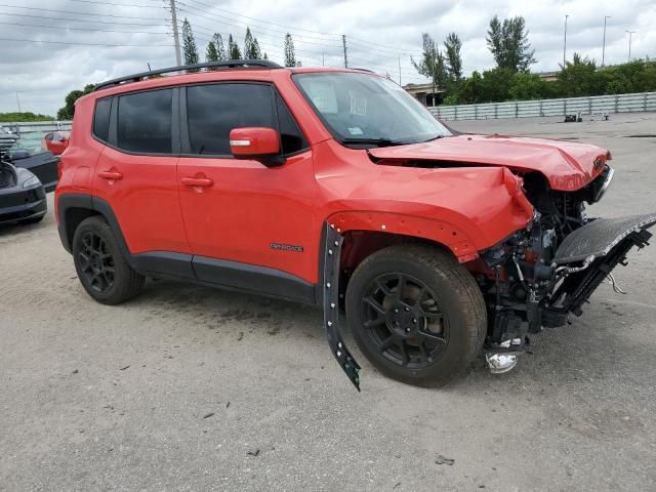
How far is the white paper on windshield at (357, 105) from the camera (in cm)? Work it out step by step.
Edges: (357, 93), (357, 115)
True size ≈ 15.2 cm
Apparent size = 115 - 93 = 22 px
Focal length ≈ 570 px
Distance from the camera = focal length × true size / apparent size = 570 × 15.2 / 22 = 393.8 cm
